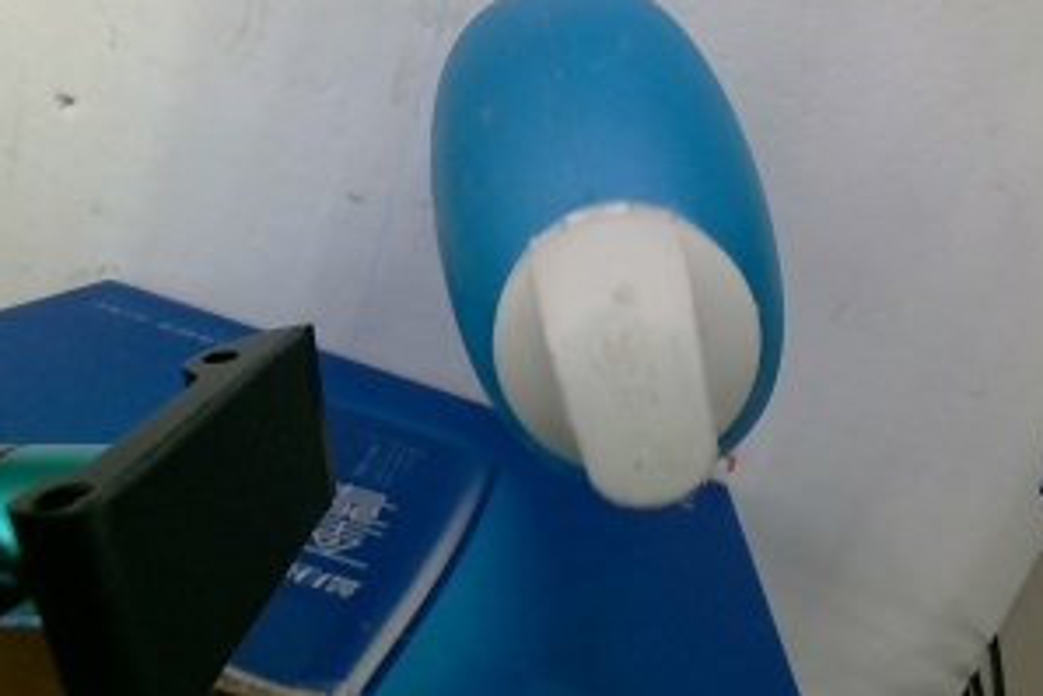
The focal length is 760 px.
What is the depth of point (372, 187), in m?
0.270
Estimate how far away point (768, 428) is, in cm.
30.1
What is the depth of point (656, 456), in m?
0.085
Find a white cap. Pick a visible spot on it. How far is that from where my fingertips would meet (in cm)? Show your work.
Where the fingertips would meet: pixel (684, 386), depth ≈ 11.4 cm
White cap: pixel (628, 313), depth ≈ 8.5 cm
Ahead = object depth - fingertip depth = 8.5 - 11.4 = -2.9 cm
Right of the fingertips ≈ -0.9 cm
Down from the fingertips ≈ -1.0 cm
Distance = √(ahead² + right² + down²) = √((-2.9)² + (-0.9)² + (-1.0)²) = 3.2 cm
